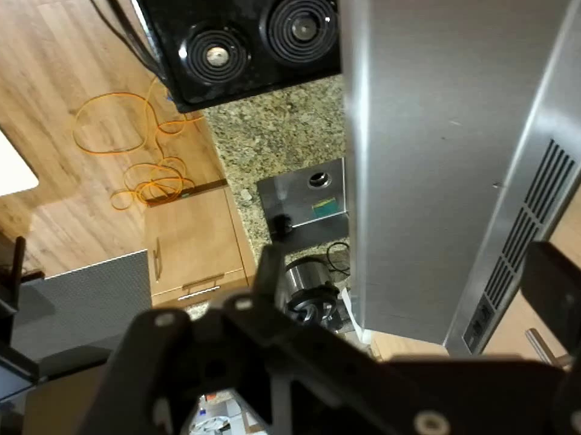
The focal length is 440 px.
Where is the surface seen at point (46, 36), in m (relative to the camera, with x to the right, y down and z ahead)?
(-1.161, -0.867, 2.226)

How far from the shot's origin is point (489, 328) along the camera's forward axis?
689 mm

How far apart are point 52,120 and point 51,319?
2.01m

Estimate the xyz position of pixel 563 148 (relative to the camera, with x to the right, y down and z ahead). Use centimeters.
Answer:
(24.8, -6.3, 38.6)

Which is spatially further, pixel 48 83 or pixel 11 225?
pixel 11 225

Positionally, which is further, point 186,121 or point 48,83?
point 186,121

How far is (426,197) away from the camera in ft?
1.59

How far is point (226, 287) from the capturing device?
2.48 metres

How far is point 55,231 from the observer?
3120 millimetres

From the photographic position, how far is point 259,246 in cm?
211.4

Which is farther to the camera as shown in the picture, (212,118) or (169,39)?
(212,118)

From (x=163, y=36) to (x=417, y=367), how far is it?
122.3cm

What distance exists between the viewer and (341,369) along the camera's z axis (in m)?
0.08

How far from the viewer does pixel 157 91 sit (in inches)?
101.16

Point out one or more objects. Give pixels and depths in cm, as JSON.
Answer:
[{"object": "sink", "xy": [304, 199], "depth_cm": 218.8}, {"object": "stove", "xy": [249, 49], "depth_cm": 122.7}]

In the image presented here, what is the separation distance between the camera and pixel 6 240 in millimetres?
3081

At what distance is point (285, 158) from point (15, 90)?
1.56 m

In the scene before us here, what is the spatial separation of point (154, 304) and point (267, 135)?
1330 mm
